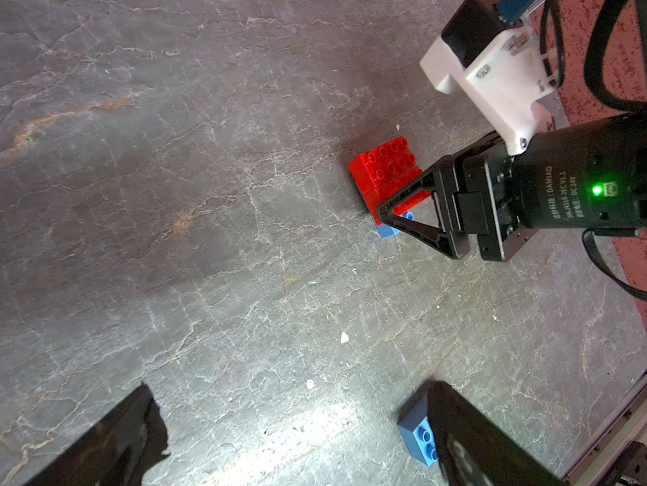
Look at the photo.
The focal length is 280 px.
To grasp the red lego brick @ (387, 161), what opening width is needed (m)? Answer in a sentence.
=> The red lego brick @ (387, 161) is roughly 0.032 meters across.
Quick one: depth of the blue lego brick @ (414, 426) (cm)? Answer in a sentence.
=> The blue lego brick @ (414, 426) appears at a camera distance of 24.7 centimeters.
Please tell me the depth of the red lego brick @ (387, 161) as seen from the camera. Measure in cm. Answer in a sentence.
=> Seen from the camera, the red lego brick @ (387, 161) lies at a depth of 26.9 centimeters.
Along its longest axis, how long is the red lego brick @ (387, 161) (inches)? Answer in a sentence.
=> Physically, the red lego brick @ (387, 161) is about 2.5 inches in length.
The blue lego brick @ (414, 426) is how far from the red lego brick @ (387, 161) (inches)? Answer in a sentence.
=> distance from the red lego brick @ (387, 161) to the blue lego brick @ (414, 426) is roughly 9.0 inches
